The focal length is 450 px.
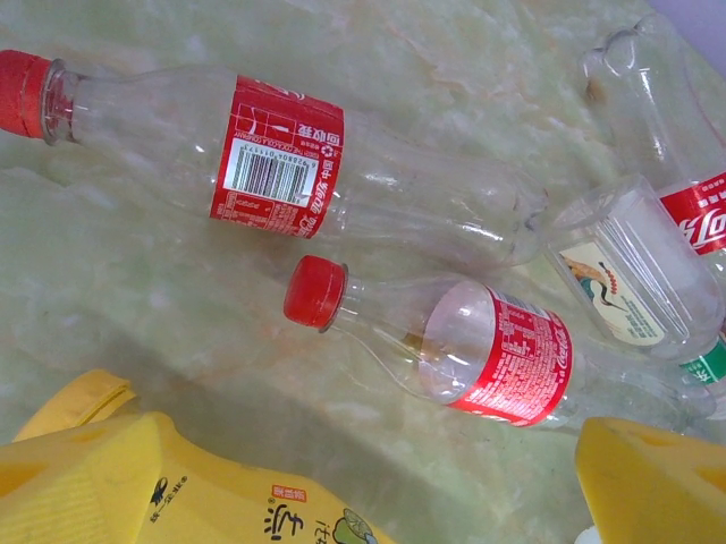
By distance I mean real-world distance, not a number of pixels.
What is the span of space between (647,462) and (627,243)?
0.21 metres

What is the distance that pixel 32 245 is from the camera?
0.610 ft

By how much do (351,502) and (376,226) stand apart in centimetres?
13.4

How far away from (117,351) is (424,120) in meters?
0.21

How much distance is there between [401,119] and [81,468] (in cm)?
24.5

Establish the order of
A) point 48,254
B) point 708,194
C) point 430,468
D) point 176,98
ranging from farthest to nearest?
point 708,194 → point 430,468 → point 48,254 → point 176,98

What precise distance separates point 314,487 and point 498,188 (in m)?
0.16

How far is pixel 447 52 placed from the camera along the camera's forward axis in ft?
0.96

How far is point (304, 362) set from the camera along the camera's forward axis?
22.0 centimetres

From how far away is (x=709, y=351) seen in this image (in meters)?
0.27

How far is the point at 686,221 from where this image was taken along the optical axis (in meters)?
0.29

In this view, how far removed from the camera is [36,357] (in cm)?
17.9

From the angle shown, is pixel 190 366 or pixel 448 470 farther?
pixel 448 470

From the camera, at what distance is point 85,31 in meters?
0.21

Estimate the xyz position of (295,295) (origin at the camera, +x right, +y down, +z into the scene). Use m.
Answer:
(-0.028, 0.010, 0.185)

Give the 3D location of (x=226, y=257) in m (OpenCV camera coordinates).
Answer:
(-0.066, -0.007, 0.215)

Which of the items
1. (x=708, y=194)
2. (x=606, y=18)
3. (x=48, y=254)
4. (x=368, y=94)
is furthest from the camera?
(x=606, y=18)

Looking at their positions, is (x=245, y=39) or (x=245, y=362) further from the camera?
(x=245, y=39)

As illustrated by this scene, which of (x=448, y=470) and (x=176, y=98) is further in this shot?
(x=448, y=470)

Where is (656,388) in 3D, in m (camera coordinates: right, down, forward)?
(0.197, 0.078, 0.296)

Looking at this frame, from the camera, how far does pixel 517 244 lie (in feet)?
0.78

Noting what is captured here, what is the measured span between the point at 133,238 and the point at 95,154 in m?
0.04

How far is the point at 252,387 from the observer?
0.686 feet
